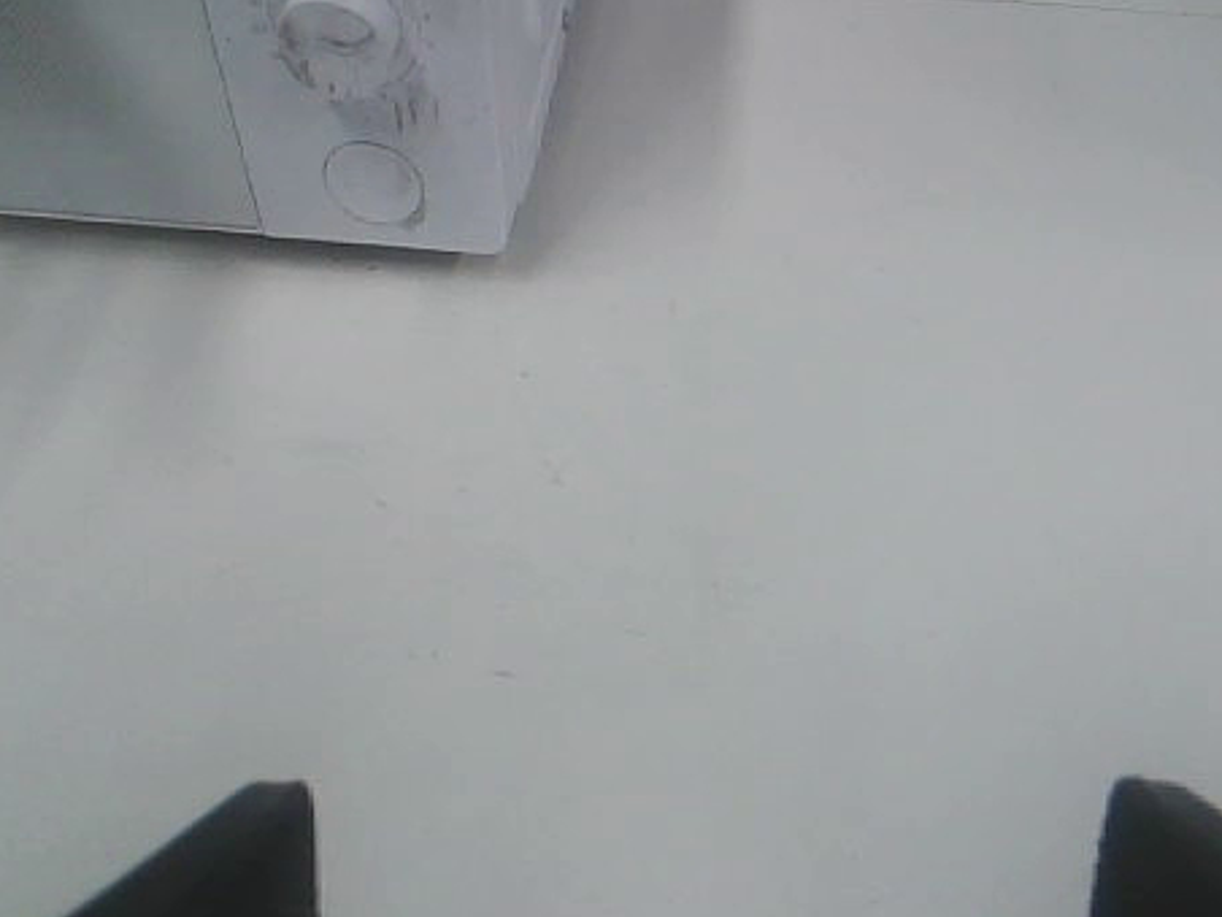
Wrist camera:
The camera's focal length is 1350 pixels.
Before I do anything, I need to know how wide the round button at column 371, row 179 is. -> About 36mm.
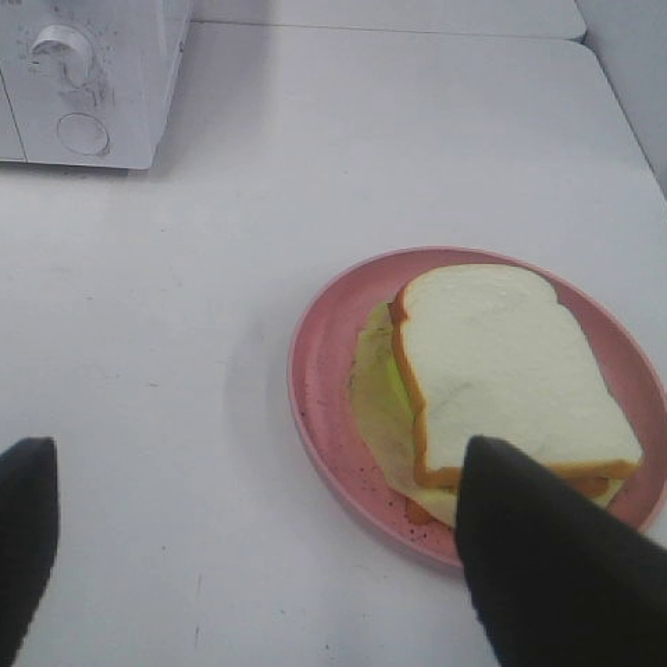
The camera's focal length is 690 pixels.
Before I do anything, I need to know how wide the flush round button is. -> About 36mm.
